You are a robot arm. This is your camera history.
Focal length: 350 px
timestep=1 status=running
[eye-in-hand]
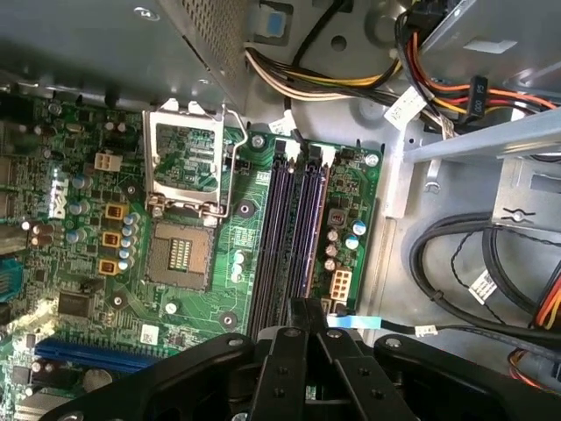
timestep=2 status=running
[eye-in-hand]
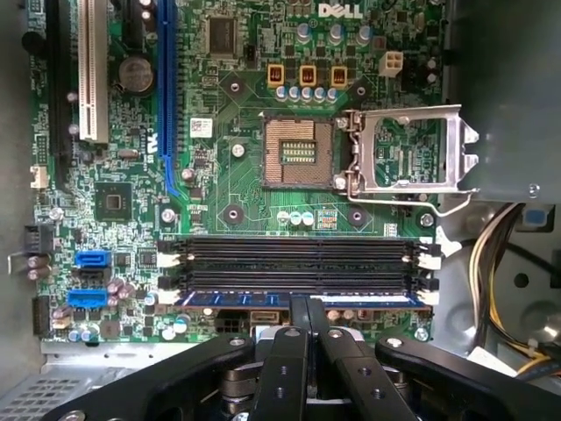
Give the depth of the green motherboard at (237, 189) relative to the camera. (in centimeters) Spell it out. twenty-one centimetres
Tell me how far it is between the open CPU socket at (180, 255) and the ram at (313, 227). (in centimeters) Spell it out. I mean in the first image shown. nine centimetres
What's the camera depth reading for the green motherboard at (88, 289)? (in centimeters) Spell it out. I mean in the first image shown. twenty-two centimetres
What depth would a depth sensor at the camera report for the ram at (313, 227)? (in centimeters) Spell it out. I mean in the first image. twenty-one centimetres
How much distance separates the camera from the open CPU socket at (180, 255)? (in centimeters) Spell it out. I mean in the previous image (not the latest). twenty-three centimetres
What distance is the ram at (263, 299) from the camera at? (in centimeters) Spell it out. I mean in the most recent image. twenty centimetres
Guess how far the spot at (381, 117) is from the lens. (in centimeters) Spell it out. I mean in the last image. twenty centimetres
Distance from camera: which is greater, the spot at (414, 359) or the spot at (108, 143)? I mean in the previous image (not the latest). the spot at (108, 143)
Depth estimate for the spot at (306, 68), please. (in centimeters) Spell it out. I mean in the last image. twenty centimetres
